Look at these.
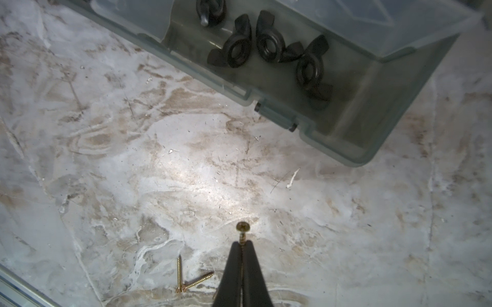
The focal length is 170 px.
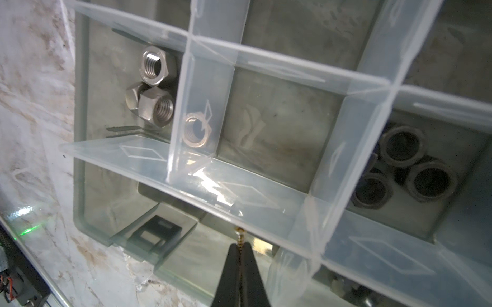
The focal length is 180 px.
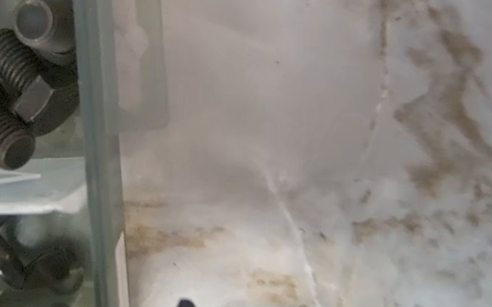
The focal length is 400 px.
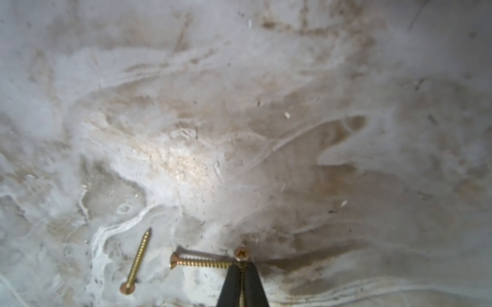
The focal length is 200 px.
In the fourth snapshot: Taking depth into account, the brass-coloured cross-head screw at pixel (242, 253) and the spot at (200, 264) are 0.023 meters apart.
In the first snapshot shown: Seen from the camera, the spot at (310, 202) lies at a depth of 0.149 meters.
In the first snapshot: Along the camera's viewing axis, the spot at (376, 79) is 0.115 meters out.
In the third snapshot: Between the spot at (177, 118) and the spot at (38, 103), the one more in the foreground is the spot at (38, 103).
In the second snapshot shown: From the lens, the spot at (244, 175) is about 0.124 meters away.
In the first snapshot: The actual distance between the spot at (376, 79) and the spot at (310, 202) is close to 0.097 meters.
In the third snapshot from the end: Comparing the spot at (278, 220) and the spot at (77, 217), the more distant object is the spot at (77, 217).
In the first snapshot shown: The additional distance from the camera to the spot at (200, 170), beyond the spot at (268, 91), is 0.024 meters.
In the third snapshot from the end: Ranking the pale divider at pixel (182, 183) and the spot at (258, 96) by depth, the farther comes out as the spot at (258, 96).
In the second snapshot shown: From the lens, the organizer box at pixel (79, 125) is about 0.106 meters away.
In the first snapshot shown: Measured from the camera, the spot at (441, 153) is 0.127 meters away.
